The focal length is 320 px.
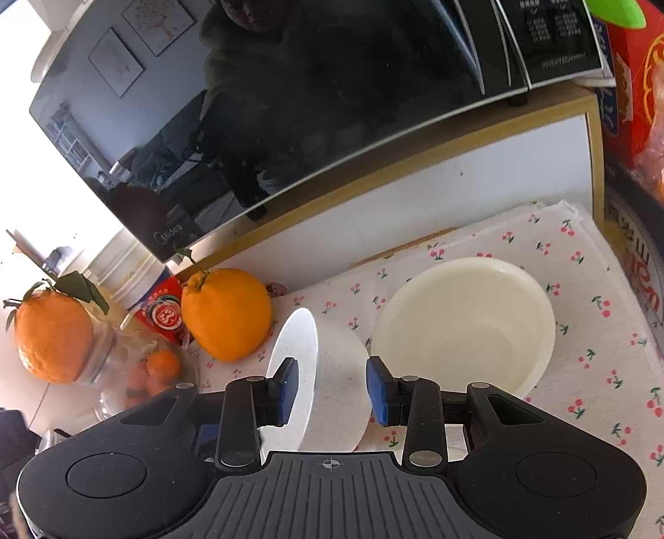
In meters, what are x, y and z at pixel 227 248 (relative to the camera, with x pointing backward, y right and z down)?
(-0.357, -0.120, -0.025)

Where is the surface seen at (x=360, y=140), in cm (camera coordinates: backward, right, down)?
(-21.9, 2.1, -9.4)

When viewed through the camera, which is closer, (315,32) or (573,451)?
(573,451)

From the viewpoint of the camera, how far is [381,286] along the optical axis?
29.7cm

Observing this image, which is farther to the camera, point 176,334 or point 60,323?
point 176,334

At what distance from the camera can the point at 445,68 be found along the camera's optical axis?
176 millimetres

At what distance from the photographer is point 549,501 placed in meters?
0.035

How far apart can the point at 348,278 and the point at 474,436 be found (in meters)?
0.264

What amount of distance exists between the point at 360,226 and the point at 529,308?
7.33 inches

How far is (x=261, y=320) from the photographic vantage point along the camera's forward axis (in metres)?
0.310

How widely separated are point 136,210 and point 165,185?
0.155 feet

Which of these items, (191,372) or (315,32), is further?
(191,372)

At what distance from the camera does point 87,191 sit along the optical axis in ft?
0.812

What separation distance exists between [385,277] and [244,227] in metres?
0.170

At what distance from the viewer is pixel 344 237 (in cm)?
32.8

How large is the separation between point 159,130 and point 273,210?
153 millimetres

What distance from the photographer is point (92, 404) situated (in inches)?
10.66

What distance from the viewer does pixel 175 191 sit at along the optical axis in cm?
25.2

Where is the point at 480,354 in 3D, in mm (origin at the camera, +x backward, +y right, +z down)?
(-200, 103, 58)

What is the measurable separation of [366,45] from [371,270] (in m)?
0.209

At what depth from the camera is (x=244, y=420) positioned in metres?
0.068

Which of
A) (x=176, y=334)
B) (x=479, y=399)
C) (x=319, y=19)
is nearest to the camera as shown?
(x=479, y=399)

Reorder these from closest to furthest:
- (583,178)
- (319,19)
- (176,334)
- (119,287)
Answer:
1. (319,19)
2. (583,178)
3. (119,287)
4. (176,334)
